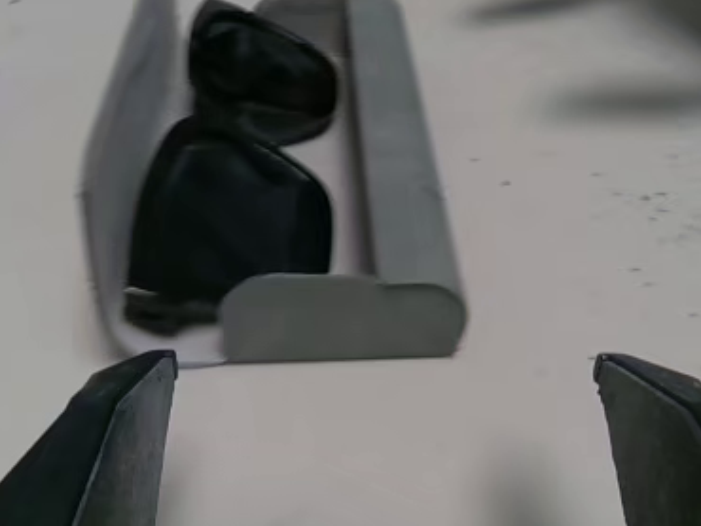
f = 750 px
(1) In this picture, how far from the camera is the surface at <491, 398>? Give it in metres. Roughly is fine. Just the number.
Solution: 0.17
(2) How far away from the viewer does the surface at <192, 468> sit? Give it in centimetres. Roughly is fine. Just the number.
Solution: 16
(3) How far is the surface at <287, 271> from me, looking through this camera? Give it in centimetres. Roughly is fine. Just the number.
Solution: 19
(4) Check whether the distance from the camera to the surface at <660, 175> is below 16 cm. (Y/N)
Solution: N
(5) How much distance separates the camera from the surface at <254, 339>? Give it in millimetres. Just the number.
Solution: 174
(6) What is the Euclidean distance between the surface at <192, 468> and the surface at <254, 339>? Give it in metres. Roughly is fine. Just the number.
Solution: 0.03
